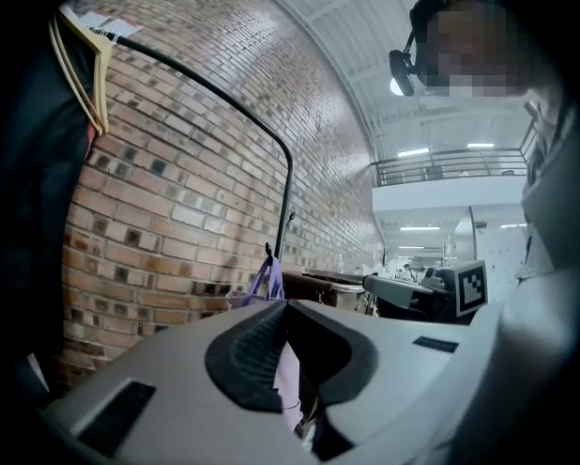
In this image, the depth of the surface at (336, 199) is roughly 142 cm.
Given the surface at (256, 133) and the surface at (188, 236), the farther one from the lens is the surface at (256, 133).
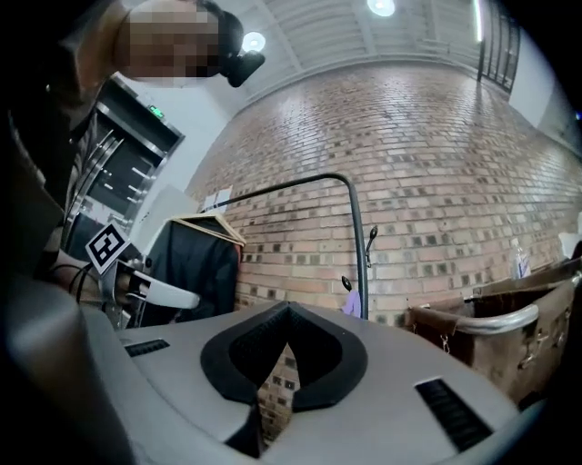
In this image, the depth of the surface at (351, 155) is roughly 78 cm.
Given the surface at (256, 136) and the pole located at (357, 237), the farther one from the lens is the surface at (256, 136).
